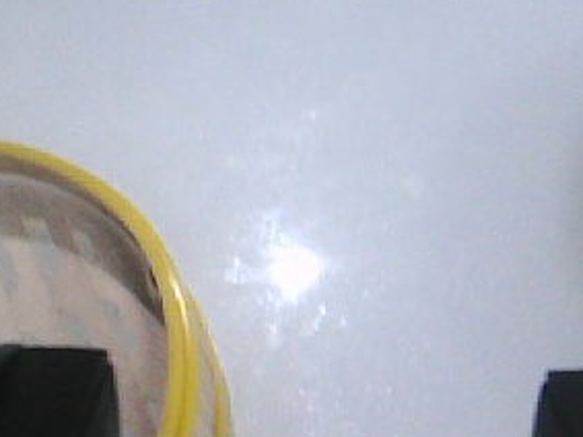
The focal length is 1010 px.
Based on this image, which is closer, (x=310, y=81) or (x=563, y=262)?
(x=563, y=262)

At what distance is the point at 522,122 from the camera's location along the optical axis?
45.1 cm

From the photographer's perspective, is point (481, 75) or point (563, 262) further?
point (481, 75)

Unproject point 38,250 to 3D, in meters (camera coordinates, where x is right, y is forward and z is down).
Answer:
(-0.103, 0.416, 0.013)

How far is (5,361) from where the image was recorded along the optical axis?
0.357ft

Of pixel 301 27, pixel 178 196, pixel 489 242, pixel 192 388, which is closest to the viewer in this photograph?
pixel 192 388

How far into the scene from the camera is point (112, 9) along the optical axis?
1.701 ft

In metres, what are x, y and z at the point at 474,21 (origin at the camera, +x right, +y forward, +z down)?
(0.089, 0.485, -0.096)

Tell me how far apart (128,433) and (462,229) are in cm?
15.9

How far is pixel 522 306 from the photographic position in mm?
404

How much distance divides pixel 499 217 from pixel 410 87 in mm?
81

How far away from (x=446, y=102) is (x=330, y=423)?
6.34 inches

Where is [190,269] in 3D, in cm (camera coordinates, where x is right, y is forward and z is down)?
(-4.3, 43.4, 2.1)

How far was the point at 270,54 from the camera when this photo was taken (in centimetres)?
49.0

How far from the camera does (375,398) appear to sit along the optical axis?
15.45 inches

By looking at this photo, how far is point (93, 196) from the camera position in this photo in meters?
0.38

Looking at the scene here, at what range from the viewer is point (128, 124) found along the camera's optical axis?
47.8 centimetres

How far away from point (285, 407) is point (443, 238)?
0.321 feet

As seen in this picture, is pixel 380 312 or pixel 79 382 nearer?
pixel 79 382

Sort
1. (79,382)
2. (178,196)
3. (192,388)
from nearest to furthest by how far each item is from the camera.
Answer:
1. (79,382)
2. (192,388)
3. (178,196)

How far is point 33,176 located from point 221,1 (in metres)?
0.16

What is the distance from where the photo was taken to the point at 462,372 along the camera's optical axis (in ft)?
1.29
